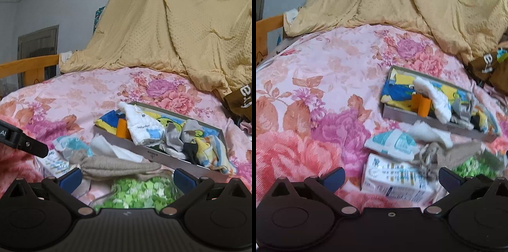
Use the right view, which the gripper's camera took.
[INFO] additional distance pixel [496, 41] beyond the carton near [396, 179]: 29.9 cm
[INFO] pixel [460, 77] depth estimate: 56.3 cm
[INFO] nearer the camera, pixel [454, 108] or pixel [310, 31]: Pixel [454, 108]
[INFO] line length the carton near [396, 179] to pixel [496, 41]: 84.4 cm
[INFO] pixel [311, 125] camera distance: 18.6 cm
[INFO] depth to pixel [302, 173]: 14.5 cm
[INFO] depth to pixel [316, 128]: 19.3 cm
